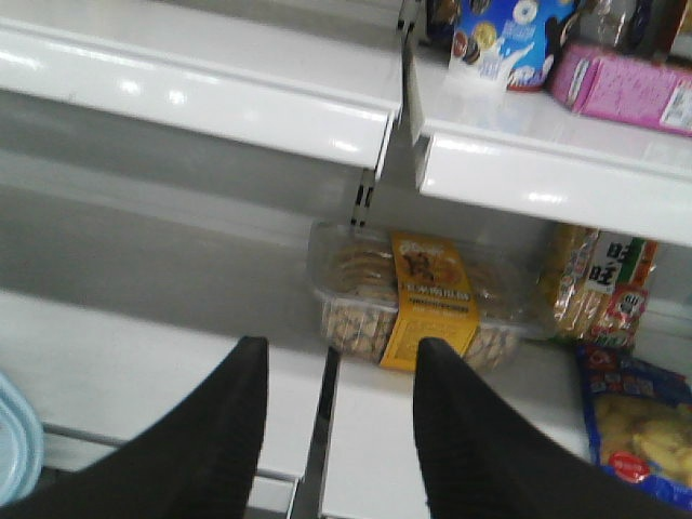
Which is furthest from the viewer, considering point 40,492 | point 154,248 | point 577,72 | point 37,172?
point 37,172

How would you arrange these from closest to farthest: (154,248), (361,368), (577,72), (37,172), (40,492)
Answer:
(40,492), (577,72), (361,368), (154,248), (37,172)

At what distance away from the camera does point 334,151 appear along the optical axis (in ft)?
0.882

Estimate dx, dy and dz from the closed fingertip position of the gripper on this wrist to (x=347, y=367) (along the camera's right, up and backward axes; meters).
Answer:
(0.001, -0.094, -0.408)

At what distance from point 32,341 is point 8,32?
12.38 inches

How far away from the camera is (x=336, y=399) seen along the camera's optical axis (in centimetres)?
48.6

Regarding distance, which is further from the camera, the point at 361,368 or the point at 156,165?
the point at 156,165

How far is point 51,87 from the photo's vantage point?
0.268 meters

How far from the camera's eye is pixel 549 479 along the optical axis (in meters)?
0.067

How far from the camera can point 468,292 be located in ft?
1.690

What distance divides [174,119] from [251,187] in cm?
41.8

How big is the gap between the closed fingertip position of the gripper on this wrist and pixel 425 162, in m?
0.151

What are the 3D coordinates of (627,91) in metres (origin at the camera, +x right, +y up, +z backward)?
(0.164, 0.088, -0.313)

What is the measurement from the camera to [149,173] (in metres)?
0.690

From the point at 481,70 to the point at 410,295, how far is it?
21.4 cm

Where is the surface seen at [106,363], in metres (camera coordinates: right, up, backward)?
(-0.213, -0.108, -0.477)

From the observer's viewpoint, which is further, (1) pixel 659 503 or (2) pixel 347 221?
(2) pixel 347 221

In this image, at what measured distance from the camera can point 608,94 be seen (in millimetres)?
315

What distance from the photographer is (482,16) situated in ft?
1.131

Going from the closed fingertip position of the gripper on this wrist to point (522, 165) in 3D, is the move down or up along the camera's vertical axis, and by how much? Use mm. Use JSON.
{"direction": "up", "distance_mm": 65}

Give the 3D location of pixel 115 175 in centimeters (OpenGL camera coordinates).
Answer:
(-30.0, 8.6, -69.5)

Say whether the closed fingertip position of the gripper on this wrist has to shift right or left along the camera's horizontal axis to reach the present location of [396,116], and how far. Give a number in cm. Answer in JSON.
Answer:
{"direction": "right", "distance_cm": 2.5}

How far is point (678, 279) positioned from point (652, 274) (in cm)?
11.9

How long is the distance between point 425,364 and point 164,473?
0.184 ft

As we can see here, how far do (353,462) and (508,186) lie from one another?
28.4 cm

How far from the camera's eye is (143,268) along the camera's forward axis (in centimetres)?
61.0

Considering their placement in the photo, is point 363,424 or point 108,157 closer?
point 363,424
